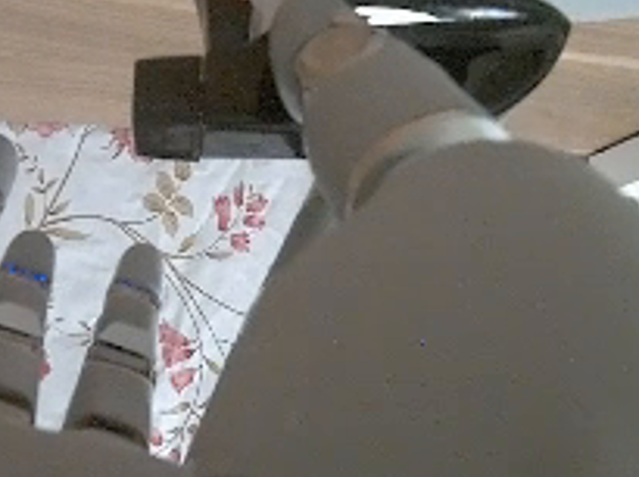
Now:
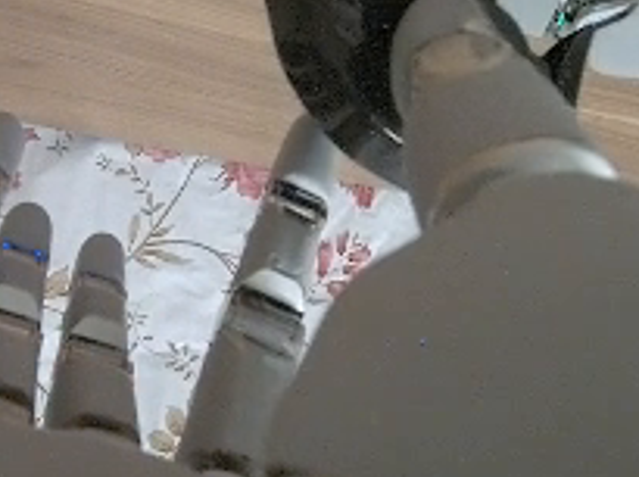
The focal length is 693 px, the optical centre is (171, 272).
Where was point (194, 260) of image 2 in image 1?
[95, 233]
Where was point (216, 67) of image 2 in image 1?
[96, 34]
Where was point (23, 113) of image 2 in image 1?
out of view
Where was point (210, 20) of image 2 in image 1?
out of view
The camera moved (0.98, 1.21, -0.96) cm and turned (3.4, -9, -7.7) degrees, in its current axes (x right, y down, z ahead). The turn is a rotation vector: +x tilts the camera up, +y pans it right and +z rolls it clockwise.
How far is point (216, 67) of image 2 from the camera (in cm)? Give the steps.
Same point in image 1: (96, 34)
Lens distortion: small, but non-square pixels can throw off triangulation
Depth ≈ 47.3 cm
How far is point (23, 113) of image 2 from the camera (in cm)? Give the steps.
Same point in image 1: out of view, so can't triangulate
Depth ≈ 55.9 cm
